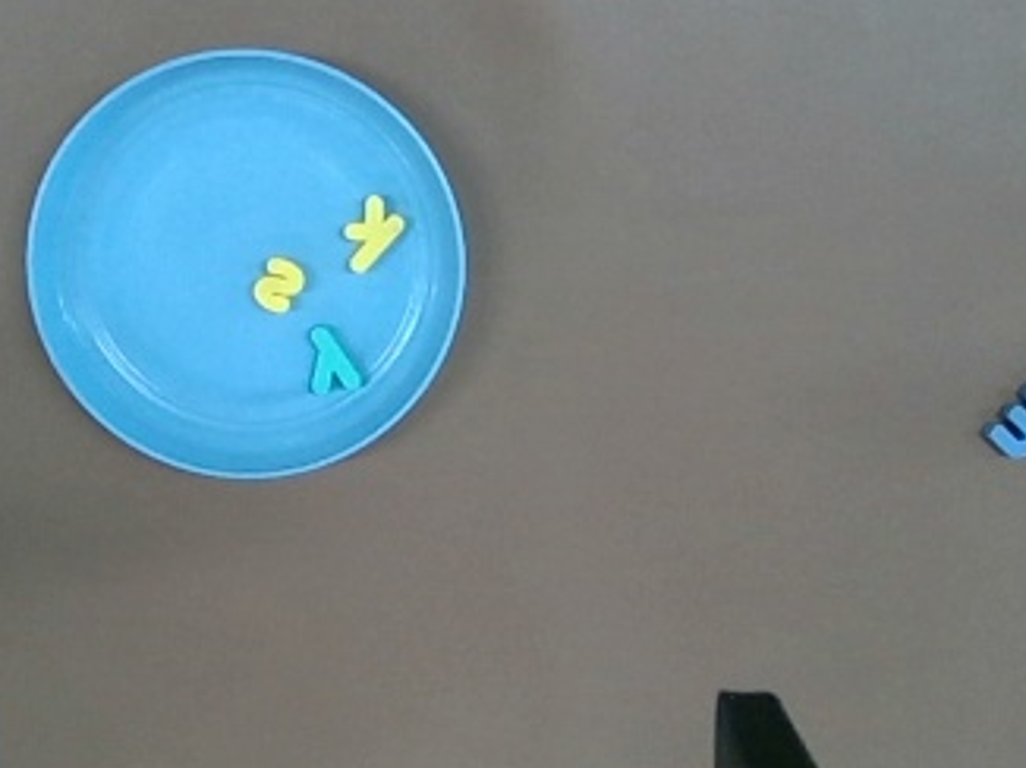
The span of the blue plate from edge to edge is 200 mm.
The distance between the lens and the blue plate is 572 mm.
